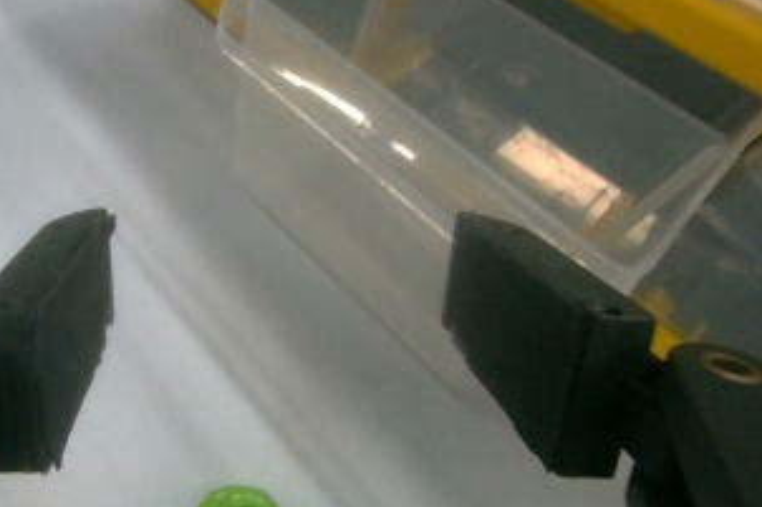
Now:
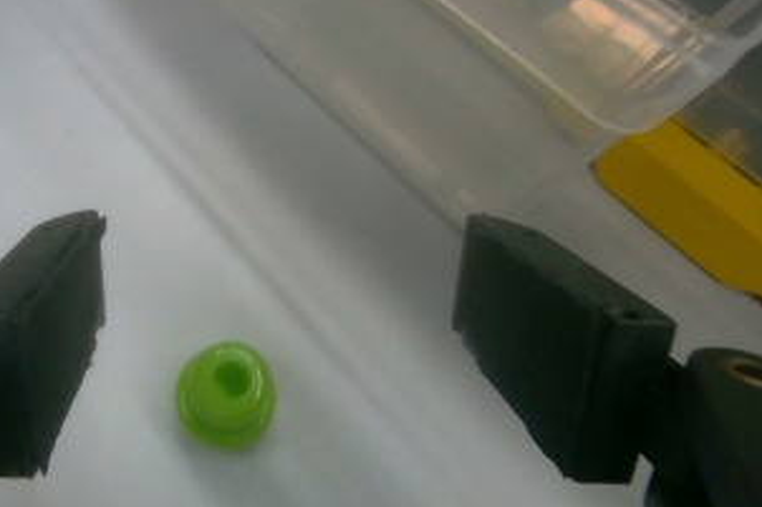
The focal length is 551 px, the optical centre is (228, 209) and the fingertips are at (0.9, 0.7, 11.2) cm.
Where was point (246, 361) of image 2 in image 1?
[260, 504]
